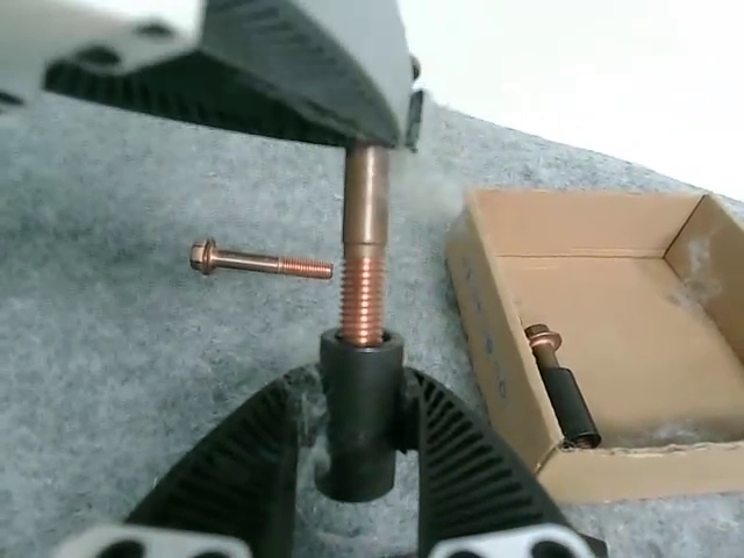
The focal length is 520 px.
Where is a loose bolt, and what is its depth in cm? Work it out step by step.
Location: (260, 262)
Edges: (189, 255), (324, 261)
Span in pixels = sqrt((324 - 189)**2 + (261 - 255)**2) = 135 px
Real span ~ 7.1 cm
Distance from the camera = focal length * real span / span in pixels = 520 * 7.1 / 135 = 27.3 cm
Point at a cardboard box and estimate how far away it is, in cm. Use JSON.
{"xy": [493, 331], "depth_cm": 23.2}
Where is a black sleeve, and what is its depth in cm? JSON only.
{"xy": [362, 355], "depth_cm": 10.7}
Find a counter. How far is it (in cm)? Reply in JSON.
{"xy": [141, 384], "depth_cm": 23.1}
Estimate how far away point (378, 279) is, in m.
0.11
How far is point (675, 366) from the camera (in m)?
0.27
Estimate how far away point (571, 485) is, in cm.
19.9
